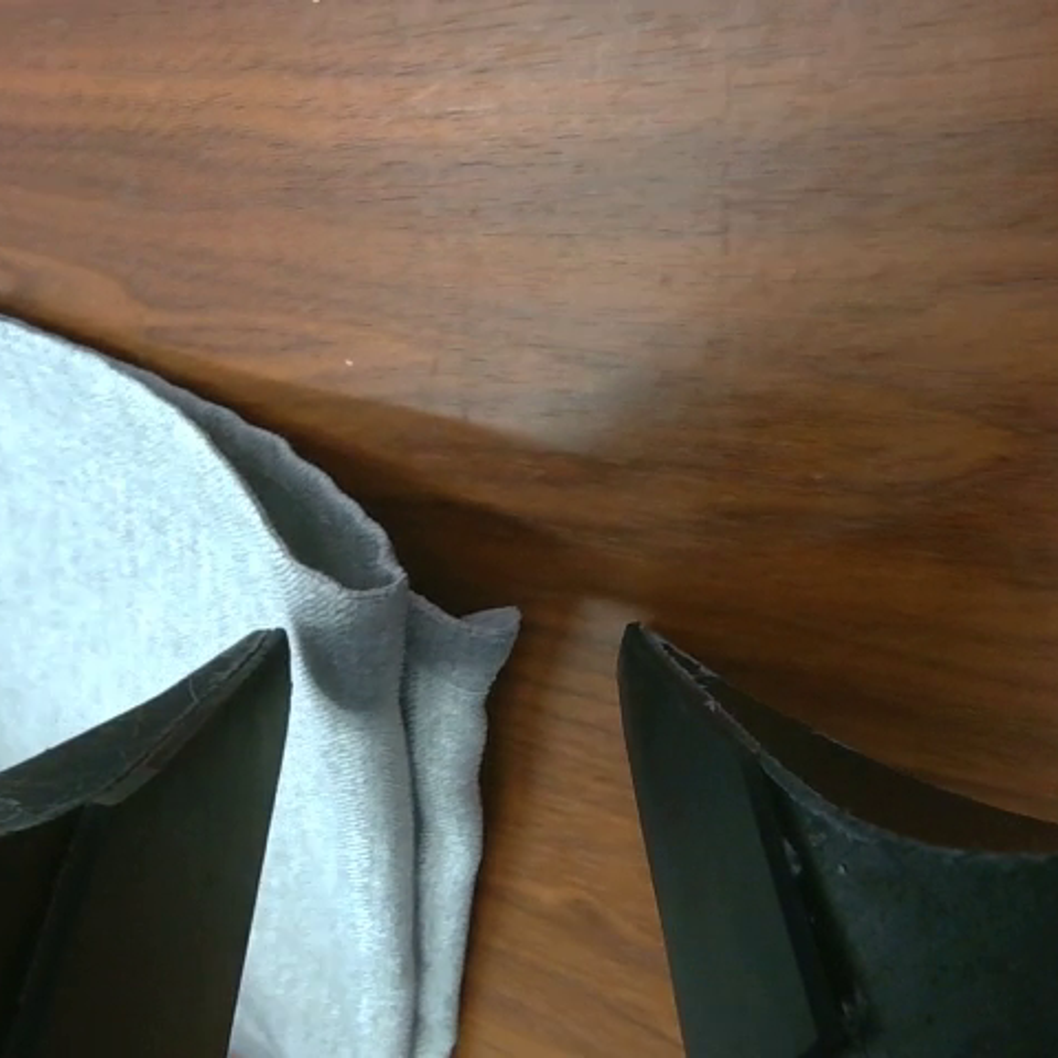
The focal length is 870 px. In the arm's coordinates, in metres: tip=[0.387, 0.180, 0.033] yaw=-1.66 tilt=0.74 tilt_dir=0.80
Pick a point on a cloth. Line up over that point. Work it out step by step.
Cloth: at (106, 523)
Where the gripper would land: (462, 639)
Offset right in the picture: about -0.127 m
Offset up in the picture: about -0.015 m, after correcting for the viewing angle (in raw pixels, the point is above the landing spot)
Picture right, in the arm's axes = (cos(yaw), sin(yaw)) = (cos(-1.66), sin(-1.66)) = (-0.089, -0.996)
Picture up, in the arm's axes = (-sin(yaw), cos(yaw)) = (0.996, -0.089)
Move = offset right * picture right + offset up * picture up = -0.127 * (-0.089, -0.996) + (-0.015) * (0.996, -0.089) = (-0.004, 0.128) m
New position = tip + move = (0.387, 0.180) + (-0.004, 0.128) = (0.383, 0.308) m
Length of the move = sqrt((-0.004)^2 + 0.128^2) = 0.128 m
Lined up before the move (within 0.02 m)? 0.128 >= 0.02, so no
